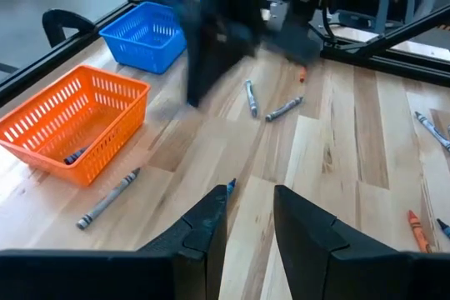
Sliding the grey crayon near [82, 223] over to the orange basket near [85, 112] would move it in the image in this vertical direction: up.
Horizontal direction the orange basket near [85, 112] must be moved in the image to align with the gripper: right.
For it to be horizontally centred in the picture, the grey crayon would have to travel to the right.
